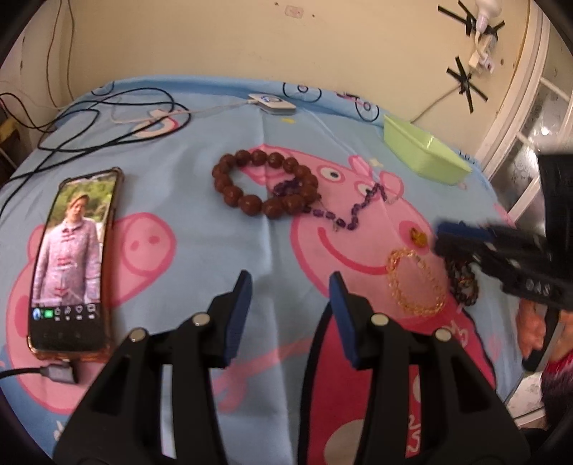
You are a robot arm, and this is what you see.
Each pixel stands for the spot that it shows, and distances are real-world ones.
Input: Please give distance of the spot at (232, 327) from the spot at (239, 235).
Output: 8.4 centimetres
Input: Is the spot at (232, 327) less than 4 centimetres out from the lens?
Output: No
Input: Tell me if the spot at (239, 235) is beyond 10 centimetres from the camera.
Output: Yes
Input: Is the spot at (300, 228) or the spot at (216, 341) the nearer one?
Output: The spot at (216, 341)
